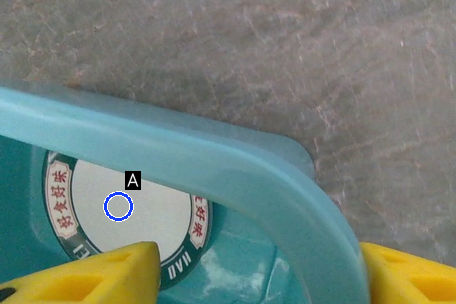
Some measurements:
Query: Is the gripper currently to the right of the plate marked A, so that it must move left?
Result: Yes.
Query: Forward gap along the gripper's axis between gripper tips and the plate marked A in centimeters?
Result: 16.4
